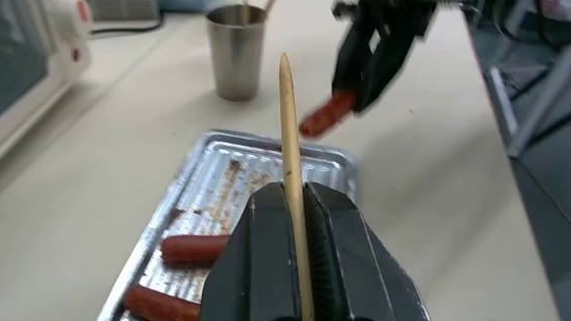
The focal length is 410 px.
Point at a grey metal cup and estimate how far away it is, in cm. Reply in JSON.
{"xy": [236, 42], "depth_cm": 38.8}
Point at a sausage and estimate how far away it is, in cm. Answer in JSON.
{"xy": [165, 310], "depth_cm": 23.1}
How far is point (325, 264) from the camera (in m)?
0.07
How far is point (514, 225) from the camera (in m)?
0.31
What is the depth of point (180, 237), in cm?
26.6
